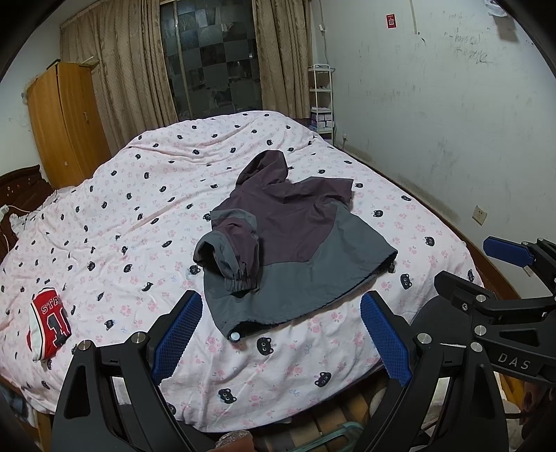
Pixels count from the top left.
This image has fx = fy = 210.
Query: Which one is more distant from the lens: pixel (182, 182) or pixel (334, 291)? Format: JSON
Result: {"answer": "pixel (182, 182)"}
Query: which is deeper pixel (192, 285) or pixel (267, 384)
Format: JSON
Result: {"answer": "pixel (192, 285)"}
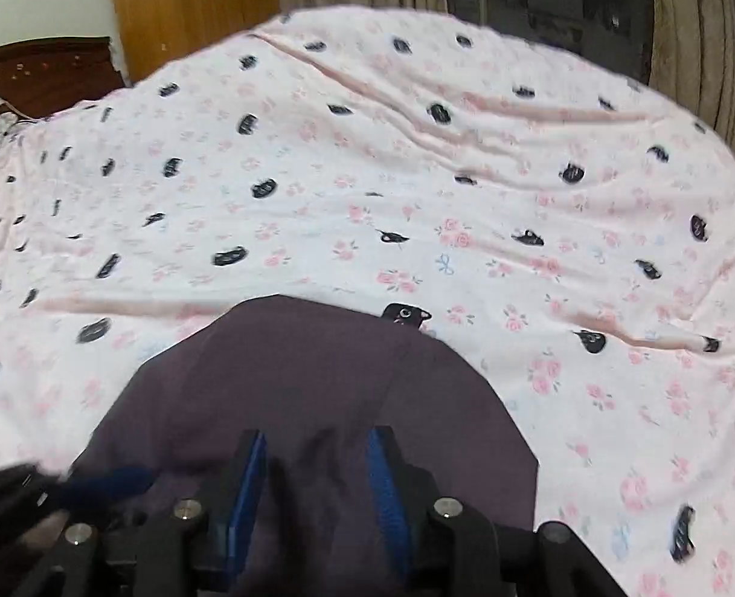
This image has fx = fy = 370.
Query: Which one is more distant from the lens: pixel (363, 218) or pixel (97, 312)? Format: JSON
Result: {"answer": "pixel (363, 218)"}
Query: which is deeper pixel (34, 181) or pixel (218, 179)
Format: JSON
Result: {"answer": "pixel (34, 181)"}
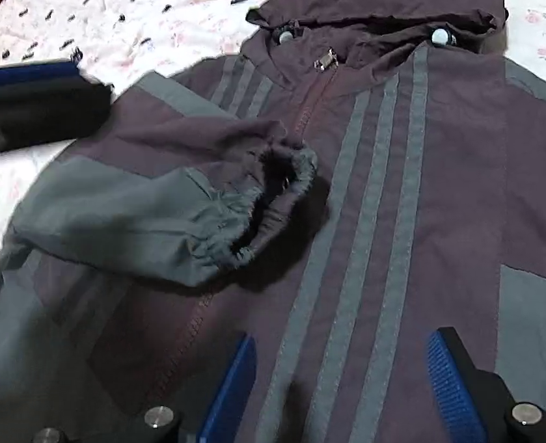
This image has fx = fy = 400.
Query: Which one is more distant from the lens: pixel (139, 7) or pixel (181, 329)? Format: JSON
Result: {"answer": "pixel (139, 7)"}
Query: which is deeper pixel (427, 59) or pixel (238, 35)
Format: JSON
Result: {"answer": "pixel (238, 35)"}
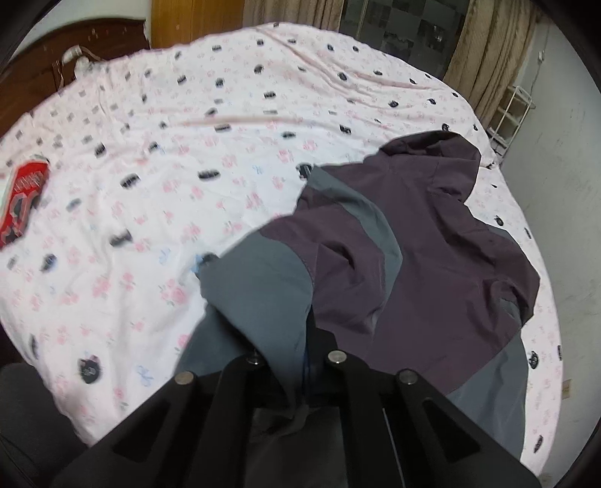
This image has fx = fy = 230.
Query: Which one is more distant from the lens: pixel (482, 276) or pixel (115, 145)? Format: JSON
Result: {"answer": "pixel (115, 145)"}
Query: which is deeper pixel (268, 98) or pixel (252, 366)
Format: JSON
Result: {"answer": "pixel (268, 98)"}
